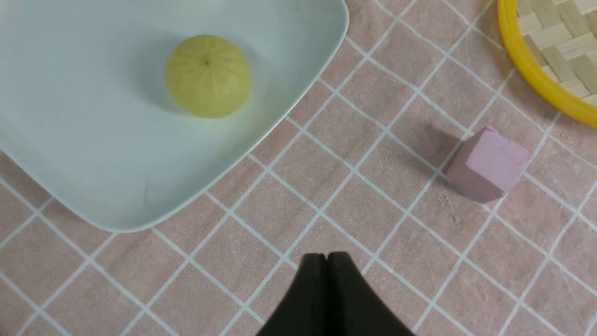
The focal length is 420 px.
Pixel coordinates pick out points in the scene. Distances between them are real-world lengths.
The vector from the point at (219, 134) to the point at (80, 167) has a length of 96 millimetres.
The actual distance between the point at (325, 153) and the point at (133, 244) is close to 146 millimetres.
Seen from the camera, the point at (325, 153) lies at a depth of 308 millimetres.
The point at (320, 165) has a depth from the camera of 305 millimetres.
The distance from the camera to the point at (80, 167) is 291 millimetres.
The distance from the camera to the point at (263, 29) comes out to 325 millimetres.
The point at (219, 134) lies at roughly 302 millimetres from the camera.
